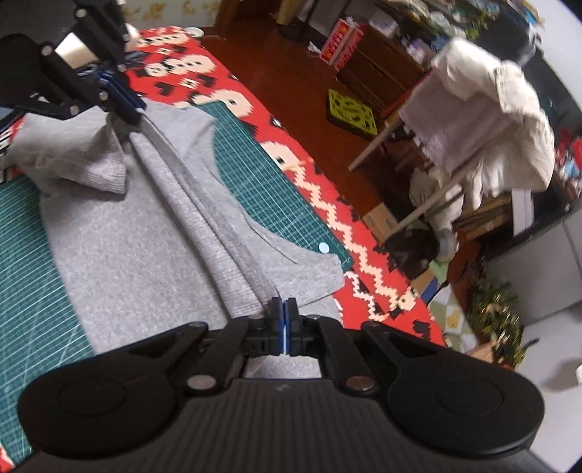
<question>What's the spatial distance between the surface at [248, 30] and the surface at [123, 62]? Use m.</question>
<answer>2.115</answer>
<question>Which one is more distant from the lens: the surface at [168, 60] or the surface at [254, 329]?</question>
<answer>surface at [168, 60]</answer>
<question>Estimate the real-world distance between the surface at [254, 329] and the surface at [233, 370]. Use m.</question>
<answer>0.032</answer>
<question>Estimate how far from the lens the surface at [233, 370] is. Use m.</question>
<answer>0.063</answer>
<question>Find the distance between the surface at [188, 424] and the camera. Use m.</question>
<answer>0.040</answer>
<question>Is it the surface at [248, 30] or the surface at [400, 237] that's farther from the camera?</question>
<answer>surface at [248, 30]</answer>
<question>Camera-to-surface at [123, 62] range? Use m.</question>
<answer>0.153</answer>
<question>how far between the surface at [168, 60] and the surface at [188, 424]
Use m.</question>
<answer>0.517</answer>
